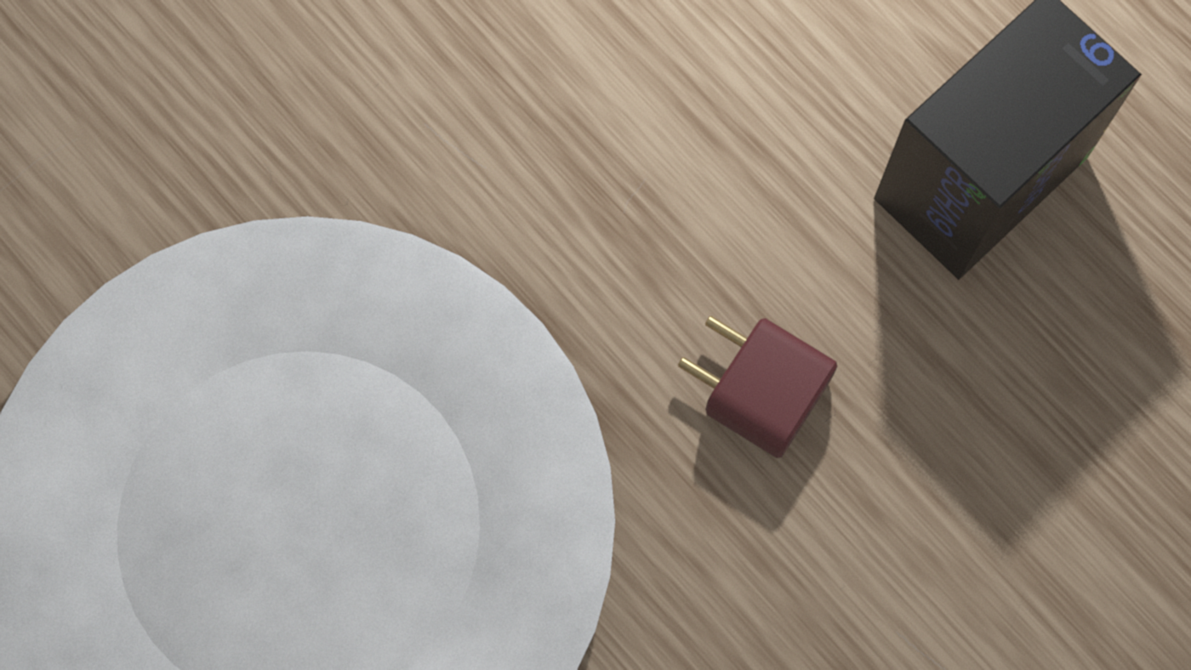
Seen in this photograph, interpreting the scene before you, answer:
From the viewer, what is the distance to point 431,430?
771 millimetres

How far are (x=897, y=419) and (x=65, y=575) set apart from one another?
309mm

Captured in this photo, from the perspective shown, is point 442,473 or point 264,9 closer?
point 442,473

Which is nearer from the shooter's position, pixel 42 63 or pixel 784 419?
pixel 784 419

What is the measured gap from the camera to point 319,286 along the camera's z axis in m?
0.779

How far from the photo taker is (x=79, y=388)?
76.6cm

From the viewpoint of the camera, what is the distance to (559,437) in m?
0.761

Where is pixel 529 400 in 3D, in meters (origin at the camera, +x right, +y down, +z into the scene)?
(-0.024, 0.024, 0.766)

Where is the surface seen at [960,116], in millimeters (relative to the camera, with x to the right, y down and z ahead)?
(126, -76, 723)

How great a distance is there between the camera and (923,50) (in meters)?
0.819

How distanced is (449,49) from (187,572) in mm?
227

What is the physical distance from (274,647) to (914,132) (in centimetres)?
29.2

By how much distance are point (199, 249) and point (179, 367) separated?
45 millimetres

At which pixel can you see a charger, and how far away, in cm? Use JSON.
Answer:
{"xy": [766, 384], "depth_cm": 75.6}

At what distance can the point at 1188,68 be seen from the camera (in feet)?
2.683

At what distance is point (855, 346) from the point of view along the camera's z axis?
30.92 inches

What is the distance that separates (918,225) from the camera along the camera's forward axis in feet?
2.573
